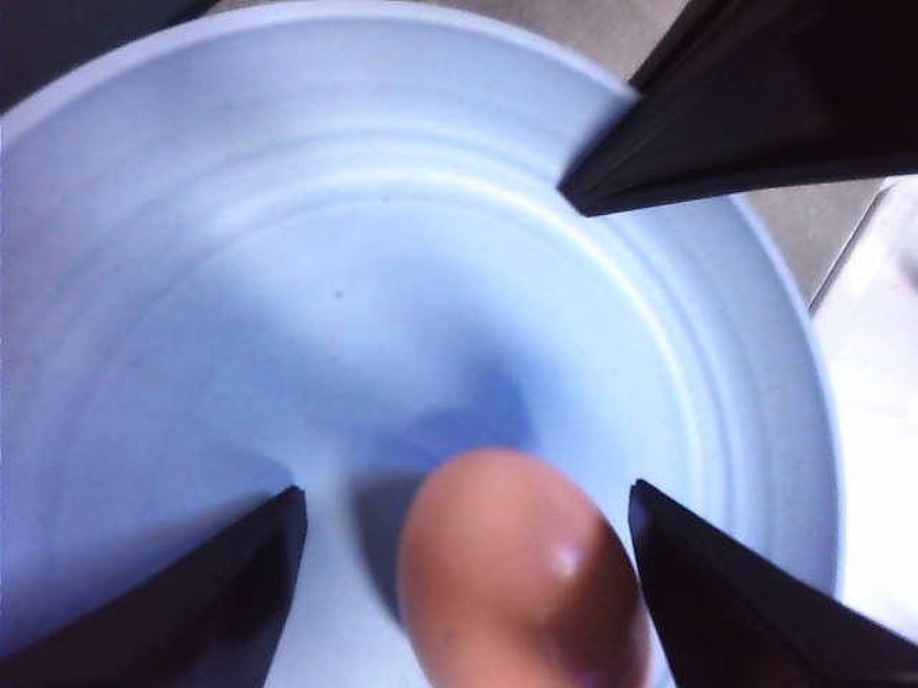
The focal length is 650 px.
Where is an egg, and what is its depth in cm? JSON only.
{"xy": [521, 594], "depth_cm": 10.1}
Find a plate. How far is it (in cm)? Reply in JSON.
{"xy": [301, 261], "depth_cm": 13.5}
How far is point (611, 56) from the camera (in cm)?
29.7
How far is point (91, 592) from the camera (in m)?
0.109
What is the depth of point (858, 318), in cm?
31.2
